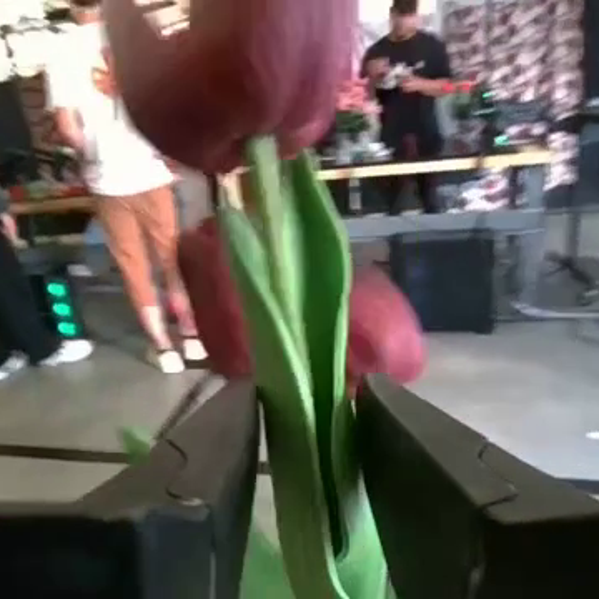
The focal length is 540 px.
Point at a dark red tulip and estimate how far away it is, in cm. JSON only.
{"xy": [232, 82], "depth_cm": 8.3}
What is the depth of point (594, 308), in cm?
263.3
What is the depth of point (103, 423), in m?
2.212
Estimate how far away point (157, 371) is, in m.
2.603
